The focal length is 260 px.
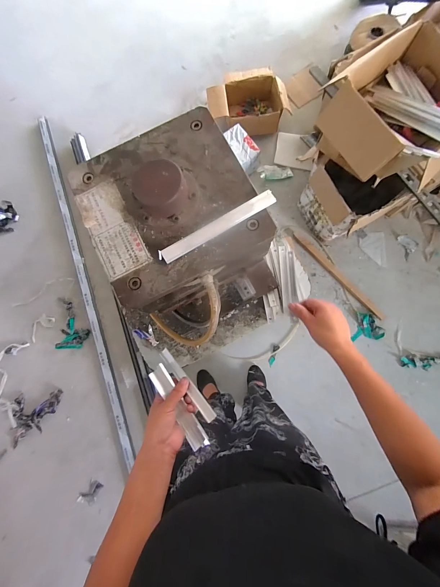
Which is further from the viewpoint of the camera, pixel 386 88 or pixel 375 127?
pixel 386 88

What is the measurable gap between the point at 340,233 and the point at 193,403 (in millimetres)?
1215

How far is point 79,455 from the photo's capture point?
1381 mm

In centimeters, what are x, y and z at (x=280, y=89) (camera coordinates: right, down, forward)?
(35.3, -119.6, 150.6)

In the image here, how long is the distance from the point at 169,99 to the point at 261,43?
0.714m

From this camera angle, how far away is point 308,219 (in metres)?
1.503

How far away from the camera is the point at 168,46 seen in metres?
2.032

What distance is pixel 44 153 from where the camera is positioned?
1.651 metres

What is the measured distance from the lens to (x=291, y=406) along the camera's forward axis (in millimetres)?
1432

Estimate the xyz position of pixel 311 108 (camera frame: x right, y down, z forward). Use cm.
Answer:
(54.5, -110.2, 153.6)

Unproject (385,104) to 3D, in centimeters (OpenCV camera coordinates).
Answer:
(61.6, -70.4, 95.9)

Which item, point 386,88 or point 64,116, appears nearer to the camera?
point 386,88

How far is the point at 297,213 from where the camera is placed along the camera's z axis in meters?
1.557

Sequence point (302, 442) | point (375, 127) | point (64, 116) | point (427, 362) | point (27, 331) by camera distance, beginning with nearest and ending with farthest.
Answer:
point (302, 442) < point (375, 127) < point (427, 362) < point (27, 331) < point (64, 116)

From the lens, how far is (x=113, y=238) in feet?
1.131

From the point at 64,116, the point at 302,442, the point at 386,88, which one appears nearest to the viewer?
the point at 302,442

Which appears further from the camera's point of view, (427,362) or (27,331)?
(27,331)

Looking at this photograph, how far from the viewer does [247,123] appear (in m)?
1.557

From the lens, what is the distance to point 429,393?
1.313 metres

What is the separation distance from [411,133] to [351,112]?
23.7 centimetres

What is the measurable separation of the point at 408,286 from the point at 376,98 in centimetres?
101.8

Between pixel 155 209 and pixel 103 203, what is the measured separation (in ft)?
0.273

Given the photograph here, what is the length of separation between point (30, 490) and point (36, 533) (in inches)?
8.07
